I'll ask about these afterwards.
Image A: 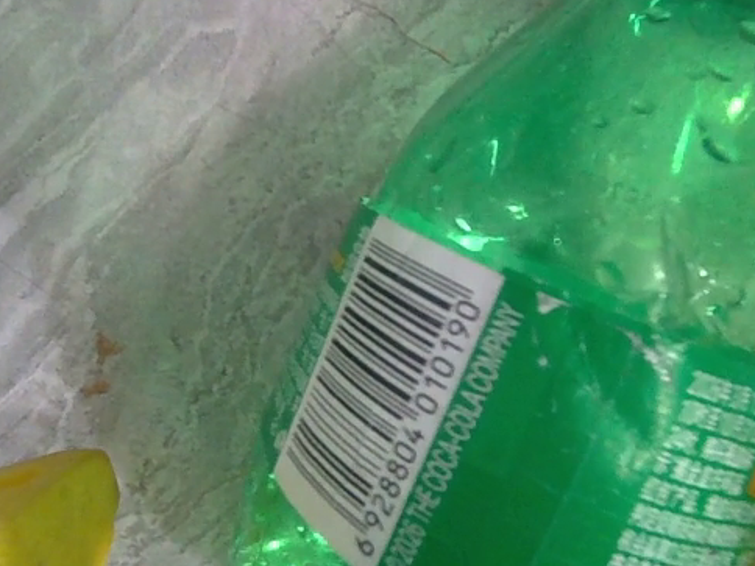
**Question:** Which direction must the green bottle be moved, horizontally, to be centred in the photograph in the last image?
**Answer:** left

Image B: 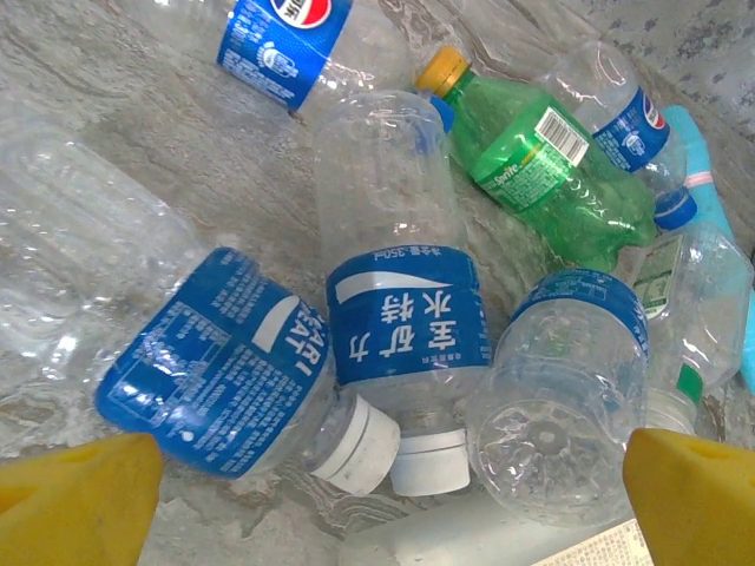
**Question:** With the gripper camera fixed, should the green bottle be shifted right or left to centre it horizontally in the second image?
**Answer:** left

